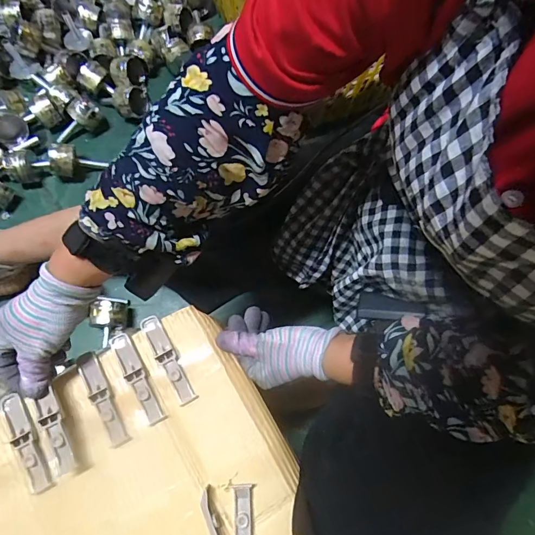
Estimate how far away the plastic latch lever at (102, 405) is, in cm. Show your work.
Opposite edges: (84, 353), (120, 445)
Actual span ≈ 10.3 cm
Apparent span = sqrt((120 - 84)^2 + (445 - 353)^2) = 99 px
Focal length ≈ 390 px
Depth = focal length * actual span / apparent span = 390 * 10.3 / 99 = 40.6 cm
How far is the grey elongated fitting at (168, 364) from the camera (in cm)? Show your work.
Opposite edges: (146, 318), (190, 402)
Actual span ≈ 10.2 cm
Apparent span = sqrt((190 - 146)^2 + (402 - 318)^2) = 95 px
Depth = focal length * actual span / apparent span = 390 * 10.2 / 95 = 41.9 cm
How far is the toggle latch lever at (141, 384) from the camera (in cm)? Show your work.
Opposite edges: (117, 334), (157, 423)
Actual span ≈ 10.3 cm
Apparent span = sqrt((157 - 117)^2 + (423 - 334)^2) = 98 px
Depth = focal length * actual span / apparent span = 390 * 10.3 / 98 = 41.0 cm
